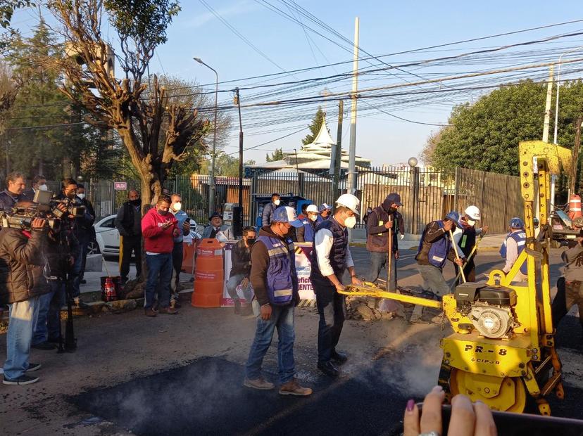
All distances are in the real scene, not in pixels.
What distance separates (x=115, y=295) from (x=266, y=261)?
4419 mm

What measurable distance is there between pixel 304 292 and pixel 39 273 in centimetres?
495

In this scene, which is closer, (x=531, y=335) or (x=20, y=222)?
(x=531, y=335)

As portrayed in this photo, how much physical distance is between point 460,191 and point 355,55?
706 centimetres

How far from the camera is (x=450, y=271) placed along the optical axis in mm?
14422

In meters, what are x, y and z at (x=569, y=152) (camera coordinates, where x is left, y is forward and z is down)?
(-2.52, 4.90, -0.60)

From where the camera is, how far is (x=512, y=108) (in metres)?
32.8

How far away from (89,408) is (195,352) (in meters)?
1.88

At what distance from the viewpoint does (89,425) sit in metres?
4.49

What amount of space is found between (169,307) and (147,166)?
8.20ft

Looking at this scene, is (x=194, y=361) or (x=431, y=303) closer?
(x=431, y=303)

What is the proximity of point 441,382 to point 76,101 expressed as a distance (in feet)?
26.1

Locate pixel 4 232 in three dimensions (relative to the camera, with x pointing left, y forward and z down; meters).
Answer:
(2.85, 5.38, 0.14)

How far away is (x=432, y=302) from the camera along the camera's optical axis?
4.88 meters

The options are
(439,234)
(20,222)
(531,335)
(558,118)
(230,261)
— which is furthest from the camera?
(558,118)

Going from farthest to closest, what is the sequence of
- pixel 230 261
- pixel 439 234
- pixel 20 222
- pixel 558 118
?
pixel 558 118 → pixel 230 261 → pixel 439 234 → pixel 20 222

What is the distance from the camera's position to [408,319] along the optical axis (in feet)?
27.8

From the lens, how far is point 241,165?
77.4 ft

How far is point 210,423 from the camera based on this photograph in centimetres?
457

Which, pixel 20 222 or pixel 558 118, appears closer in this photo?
pixel 20 222

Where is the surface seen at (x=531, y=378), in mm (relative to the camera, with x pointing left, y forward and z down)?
(-1809, 4086, 1214)

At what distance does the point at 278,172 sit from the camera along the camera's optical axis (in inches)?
998

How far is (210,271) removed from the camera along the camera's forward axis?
9.26 m
